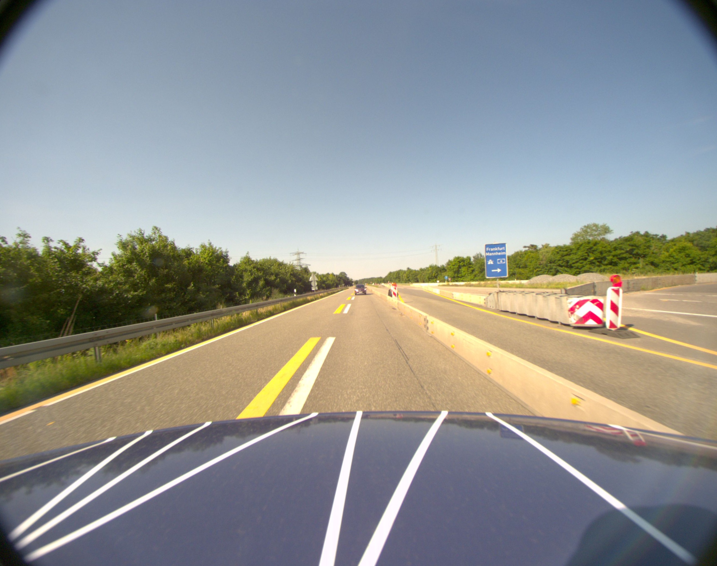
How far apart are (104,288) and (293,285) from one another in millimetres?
23331

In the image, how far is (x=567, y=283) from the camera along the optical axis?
29.3 metres

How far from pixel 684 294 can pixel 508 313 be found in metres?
13.6

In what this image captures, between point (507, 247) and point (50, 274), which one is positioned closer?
point (50, 274)

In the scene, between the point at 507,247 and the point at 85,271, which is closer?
the point at 85,271

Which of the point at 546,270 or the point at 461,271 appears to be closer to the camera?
the point at 546,270

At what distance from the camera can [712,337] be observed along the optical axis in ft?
19.3

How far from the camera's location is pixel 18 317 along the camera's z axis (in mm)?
7508

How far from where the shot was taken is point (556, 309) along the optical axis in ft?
25.5

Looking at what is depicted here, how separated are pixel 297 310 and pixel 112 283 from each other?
9157mm

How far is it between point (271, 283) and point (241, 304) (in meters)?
7.28

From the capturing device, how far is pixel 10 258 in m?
7.99

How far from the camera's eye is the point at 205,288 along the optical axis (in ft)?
53.4

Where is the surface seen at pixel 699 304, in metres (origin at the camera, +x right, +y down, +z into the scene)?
(14.06, 0.76, 10.44)

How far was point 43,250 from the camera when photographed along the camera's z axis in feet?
31.2

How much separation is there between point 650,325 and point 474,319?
4.86m

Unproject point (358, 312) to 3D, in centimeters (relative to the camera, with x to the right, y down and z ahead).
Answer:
(-6, 152, 1428)

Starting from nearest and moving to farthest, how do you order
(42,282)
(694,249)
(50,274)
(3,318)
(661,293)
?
(3,318), (42,282), (50,274), (661,293), (694,249)

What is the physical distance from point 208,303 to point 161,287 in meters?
2.29

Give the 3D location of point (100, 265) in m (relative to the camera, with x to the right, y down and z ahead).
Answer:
(-11.08, -0.88, 10.75)

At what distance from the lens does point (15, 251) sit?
905 centimetres

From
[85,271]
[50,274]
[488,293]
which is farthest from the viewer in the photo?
[488,293]

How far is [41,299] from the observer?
25.1 feet
